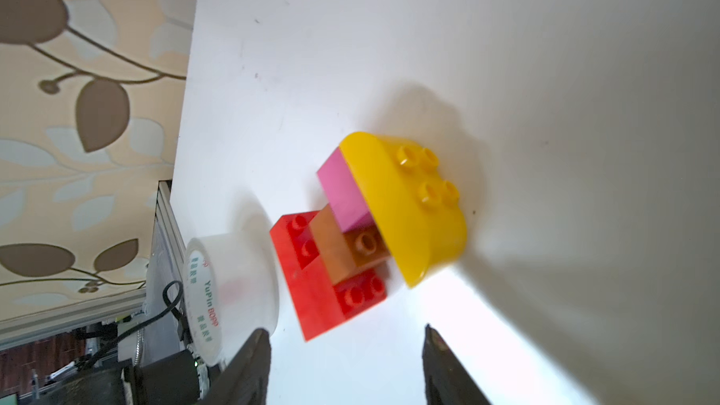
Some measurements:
**Question:** Is the pink brick near [344, 193] within 8 centimeters of the gripper's fingertips in a straight line?
**Answer:** yes

**Question:** With a reach of 2 centimeters from the fingertips, would the gripper be able to touch the yellow curved brick near [407, 209] without moving the arm?
**Answer:** no

